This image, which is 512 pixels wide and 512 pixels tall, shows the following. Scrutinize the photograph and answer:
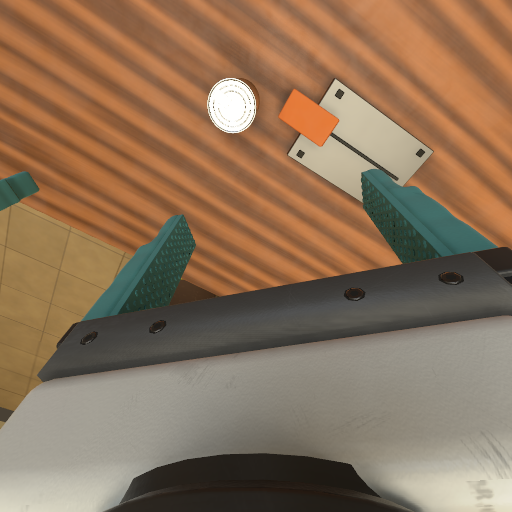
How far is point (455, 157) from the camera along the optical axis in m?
0.527

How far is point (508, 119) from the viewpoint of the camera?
491mm

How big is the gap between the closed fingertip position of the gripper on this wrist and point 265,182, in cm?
40.2

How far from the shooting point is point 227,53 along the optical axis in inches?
18.19

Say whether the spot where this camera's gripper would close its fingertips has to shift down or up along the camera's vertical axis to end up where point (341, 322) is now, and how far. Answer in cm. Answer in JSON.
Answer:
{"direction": "down", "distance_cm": 4.2}

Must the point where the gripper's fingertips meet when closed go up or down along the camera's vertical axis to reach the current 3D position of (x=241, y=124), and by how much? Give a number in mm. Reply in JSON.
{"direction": "up", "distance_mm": 157}

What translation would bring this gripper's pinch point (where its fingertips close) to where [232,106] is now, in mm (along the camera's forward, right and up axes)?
(214, -42, 177)

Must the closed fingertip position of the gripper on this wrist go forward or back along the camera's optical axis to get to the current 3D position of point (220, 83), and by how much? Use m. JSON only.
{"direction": "forward", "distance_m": 0.201}

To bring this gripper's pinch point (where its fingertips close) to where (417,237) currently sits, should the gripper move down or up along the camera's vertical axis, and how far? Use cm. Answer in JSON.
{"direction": "down", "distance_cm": 2.2}

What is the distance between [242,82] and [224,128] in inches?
2.47

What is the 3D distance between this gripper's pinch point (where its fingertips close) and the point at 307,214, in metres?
0.431

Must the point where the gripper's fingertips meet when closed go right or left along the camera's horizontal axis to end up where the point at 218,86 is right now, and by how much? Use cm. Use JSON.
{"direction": "left", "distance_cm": 6.0}

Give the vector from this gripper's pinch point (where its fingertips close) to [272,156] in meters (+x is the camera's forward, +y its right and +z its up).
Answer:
(0.359, 0.021, 0.158)

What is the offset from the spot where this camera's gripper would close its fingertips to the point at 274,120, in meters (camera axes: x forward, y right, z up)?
(0.326, 0.023, 0.210)

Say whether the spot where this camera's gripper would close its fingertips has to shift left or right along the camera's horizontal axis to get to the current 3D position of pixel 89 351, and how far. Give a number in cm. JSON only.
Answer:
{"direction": "left", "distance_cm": 5.3}

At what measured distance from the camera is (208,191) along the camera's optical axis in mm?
584

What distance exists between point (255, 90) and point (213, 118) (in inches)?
4.00

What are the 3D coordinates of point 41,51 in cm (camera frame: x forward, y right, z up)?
(47.3, -35.0, 33.4)

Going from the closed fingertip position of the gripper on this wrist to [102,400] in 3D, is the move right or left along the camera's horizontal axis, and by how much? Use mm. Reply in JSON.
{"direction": "left", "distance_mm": 41}

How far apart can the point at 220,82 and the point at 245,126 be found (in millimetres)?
62
